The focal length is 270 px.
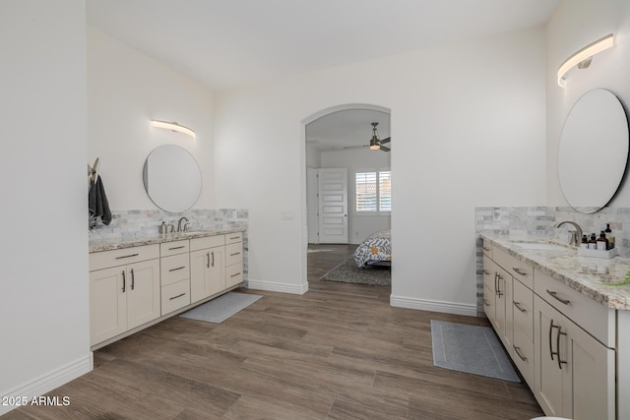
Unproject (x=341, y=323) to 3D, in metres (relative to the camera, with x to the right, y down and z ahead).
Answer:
(0.26, 1.14, 2.75)

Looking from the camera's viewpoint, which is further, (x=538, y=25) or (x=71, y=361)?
(x=538, y=25)

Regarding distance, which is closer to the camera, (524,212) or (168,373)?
(168,373)

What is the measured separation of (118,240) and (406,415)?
2.82 meters

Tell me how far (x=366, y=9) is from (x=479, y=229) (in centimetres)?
239

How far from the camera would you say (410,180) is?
10.2 ft

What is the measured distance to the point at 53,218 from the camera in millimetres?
1815

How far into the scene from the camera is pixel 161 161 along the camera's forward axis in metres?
3.35

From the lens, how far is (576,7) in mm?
2094

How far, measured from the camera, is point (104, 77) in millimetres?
2758

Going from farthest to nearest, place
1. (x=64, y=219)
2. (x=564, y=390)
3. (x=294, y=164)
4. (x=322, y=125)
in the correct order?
(x=322, y=125), (x=294, y=164), (x=64, y=219), (x=564, y=390)

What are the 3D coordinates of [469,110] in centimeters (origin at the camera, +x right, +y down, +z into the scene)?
(162, -104, 288)

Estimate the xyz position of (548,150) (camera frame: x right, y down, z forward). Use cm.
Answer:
(222, -57, 261)

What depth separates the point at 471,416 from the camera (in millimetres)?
1519

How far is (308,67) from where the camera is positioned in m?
3.44

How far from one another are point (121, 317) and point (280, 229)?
1968 mm

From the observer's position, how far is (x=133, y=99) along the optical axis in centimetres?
303

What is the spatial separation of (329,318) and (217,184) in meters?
2.56

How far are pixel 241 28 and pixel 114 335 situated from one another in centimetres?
299

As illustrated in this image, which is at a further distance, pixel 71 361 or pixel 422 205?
pixel 422 205

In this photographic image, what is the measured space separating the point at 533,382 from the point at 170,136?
411 cm

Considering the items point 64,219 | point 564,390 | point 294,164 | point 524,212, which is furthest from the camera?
point 294,164

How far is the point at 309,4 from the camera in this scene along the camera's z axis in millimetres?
2338
